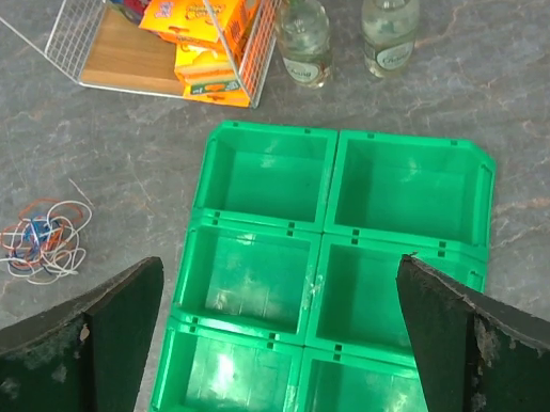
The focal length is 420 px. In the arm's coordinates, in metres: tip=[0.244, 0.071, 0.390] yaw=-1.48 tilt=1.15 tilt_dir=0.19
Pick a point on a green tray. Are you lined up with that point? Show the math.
Green tray: at (223, 397)
Going straight down, the gripper lands at: (347, 306)
Error right in the picture ≈ -0.155 m
Error up in the picture ≈ -0.106 m
Picture right, in the arm's axes = (cos(yaw), sin(yaw)) = (cos(-1.48), sin(-1.48)) = (0.091, -0.996)
Picture up, in the arm's axes = (-sin(yaw), cos(yaw)) = (0.996, 0.091)
Move = error right * picture right + error up * picture up = -0.155 * (0.091, -0.996) + (-0.106) * (0.996, 0.091) = (-0.120, 0.145) m
Goal = tip + move = (0.244, 0.071) + (-0.120, 0.145) = (0.124, 0.216) m
Length of the move = sqrt((-0.120)^2 + 0.145^2) = 0.188 m
Lined up (within 0.02 m)? 0.188 >= 0.02, so no
